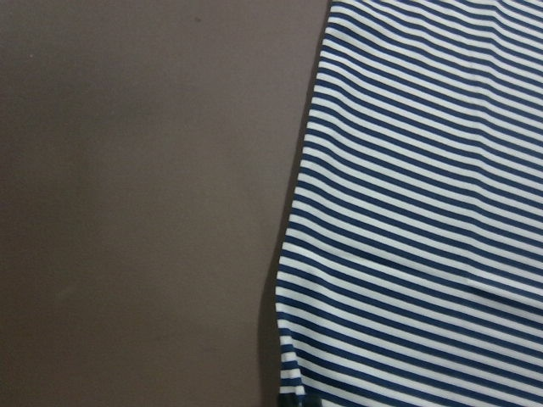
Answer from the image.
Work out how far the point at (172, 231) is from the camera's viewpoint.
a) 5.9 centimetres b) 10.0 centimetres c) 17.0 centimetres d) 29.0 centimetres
c
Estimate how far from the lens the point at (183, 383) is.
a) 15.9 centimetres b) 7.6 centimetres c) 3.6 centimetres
a
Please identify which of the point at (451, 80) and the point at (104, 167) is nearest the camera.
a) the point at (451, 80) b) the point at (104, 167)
b
